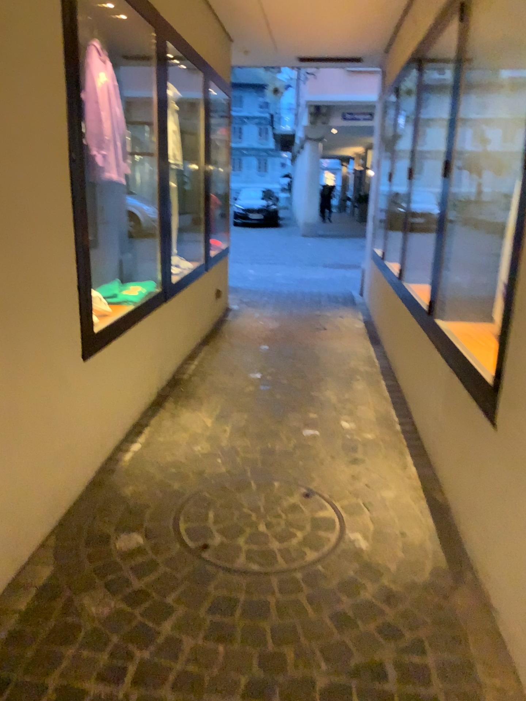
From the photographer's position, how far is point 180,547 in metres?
2.06

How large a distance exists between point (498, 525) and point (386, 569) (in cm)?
42

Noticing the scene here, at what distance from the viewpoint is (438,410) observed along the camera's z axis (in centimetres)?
245

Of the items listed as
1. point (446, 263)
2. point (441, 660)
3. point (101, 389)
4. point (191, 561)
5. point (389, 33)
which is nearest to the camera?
point (441, 660)

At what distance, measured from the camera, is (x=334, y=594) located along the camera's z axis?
6.02ft

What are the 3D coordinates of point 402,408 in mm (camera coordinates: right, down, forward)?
(803, 372, 3309)

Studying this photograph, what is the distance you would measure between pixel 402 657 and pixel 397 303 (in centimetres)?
220

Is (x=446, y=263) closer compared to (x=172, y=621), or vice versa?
(x=172, y=621)

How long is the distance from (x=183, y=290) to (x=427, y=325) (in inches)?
80.3

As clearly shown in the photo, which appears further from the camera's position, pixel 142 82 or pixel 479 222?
pixel 142 82

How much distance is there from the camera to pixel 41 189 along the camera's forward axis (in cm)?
197

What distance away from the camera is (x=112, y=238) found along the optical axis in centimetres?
344

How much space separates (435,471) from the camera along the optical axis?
251 cm

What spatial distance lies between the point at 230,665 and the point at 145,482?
1093mm

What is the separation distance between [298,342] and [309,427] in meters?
1.61

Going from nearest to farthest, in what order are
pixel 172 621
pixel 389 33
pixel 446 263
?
pixel 172 621
pixel 446 263
pixel 389 33

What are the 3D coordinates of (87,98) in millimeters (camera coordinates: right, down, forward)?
(-875, -1227, 2912)

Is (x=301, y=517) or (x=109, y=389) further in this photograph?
(x=109, y=389)

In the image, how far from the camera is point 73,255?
2248 mm

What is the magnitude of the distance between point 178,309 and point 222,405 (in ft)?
2.94

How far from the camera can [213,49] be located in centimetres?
454

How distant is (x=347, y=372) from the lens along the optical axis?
3980mm

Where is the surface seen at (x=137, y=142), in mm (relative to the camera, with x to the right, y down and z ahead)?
(-729, -1170, 3385)
